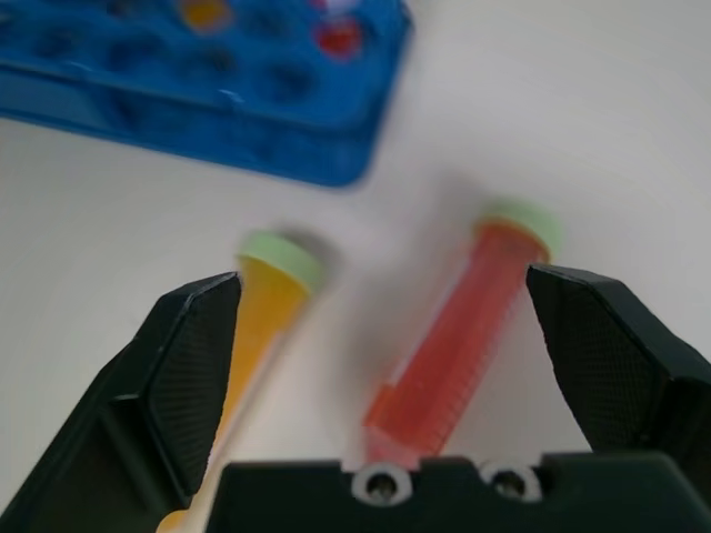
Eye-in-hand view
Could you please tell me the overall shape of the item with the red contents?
A long cylinder
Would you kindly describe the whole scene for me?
Two capped tubes, one with yellow-orange contents and one with red, are lying on a pale surface. Part of a blue rack with round holes is visible at the top left, and the dark jaws of a gripper reach in from the bottom of the view. The picture is somewhat blurry.
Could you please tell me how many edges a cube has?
Twelve edges
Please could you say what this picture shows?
It shows a gripper's view of two tubes with pale green caps on a light surface, near a blue rack with holes.
is the red-orange tube near <462, 334> more distant from the lens than the point at <383, 94>
no
what depth is the point at <168, 24> at
Report lengths in centimeters. Digits only.
20.2
